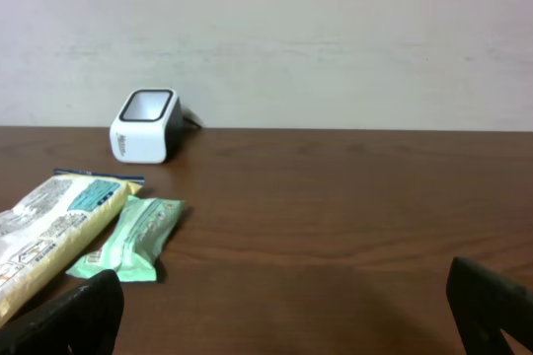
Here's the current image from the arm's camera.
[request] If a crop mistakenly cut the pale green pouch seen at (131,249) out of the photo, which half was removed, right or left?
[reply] left
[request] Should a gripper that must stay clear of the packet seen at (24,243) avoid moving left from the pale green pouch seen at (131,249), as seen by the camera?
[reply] yes
